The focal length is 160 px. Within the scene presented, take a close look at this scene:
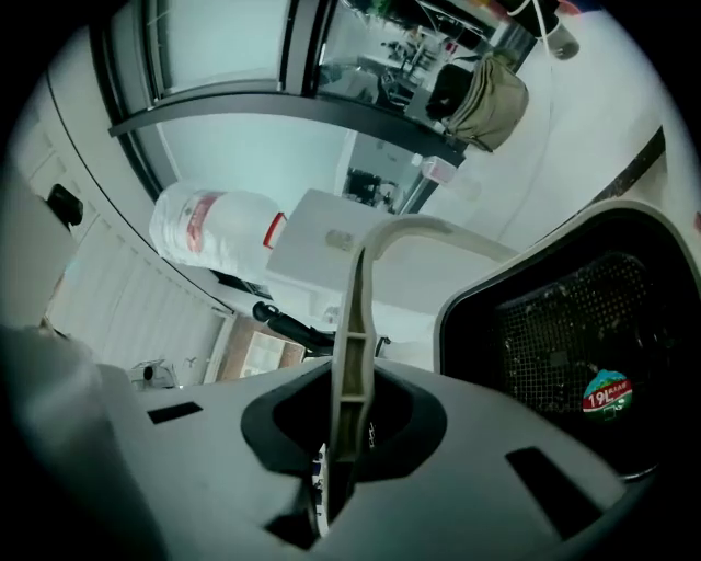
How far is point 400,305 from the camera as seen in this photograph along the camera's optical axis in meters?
0.339

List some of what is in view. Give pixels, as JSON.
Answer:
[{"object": "container", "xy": [559, 340]}, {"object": "handle", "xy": [356, 329]}]

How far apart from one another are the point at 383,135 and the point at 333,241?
1.489ft

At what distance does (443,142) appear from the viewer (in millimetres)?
438

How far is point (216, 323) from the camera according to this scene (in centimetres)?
331.9

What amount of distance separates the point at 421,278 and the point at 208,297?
3.722 m

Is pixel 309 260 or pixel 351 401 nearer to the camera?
pixel 351 401

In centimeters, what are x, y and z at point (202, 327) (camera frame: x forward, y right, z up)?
(279.3, -319.5, -103.1)

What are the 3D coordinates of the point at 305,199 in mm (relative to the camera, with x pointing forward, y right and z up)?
(403, -118, 209)

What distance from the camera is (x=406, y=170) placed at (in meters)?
0.724

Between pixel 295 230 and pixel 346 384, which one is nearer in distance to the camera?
pixel 346 384

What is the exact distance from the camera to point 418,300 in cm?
35.6

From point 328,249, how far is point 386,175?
2.209 ft

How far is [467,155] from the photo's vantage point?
1.451 feet

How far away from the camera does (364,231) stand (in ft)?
1.319

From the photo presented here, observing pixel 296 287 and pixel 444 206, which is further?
pixel 444 206

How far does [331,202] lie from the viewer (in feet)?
1.388

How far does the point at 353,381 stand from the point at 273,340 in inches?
160.67
